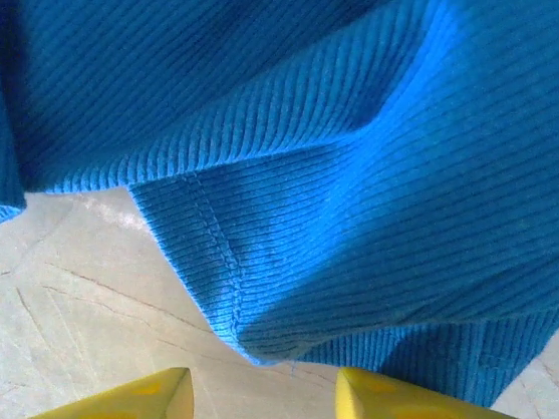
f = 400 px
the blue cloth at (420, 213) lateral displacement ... 2.4 cm to the right
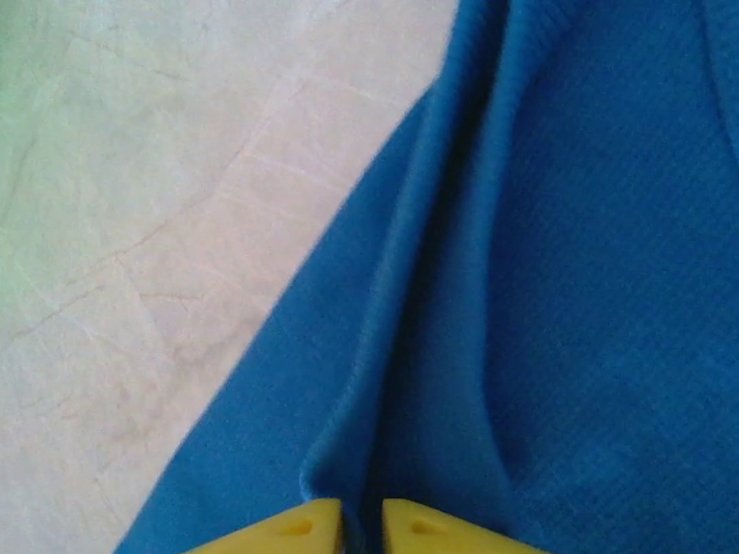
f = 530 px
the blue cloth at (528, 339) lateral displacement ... 3.1 cm to the right
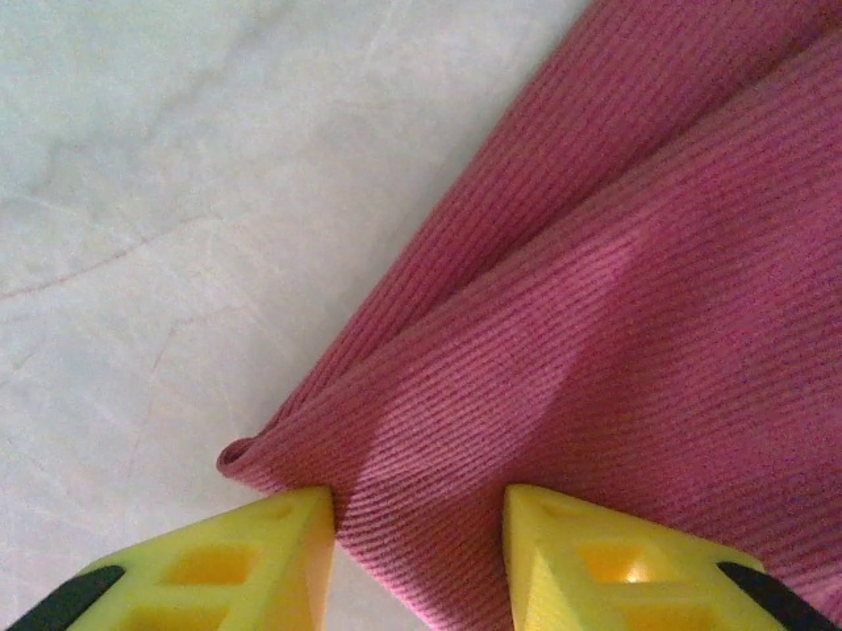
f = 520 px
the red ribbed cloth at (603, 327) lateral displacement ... 2.8 cm to the right
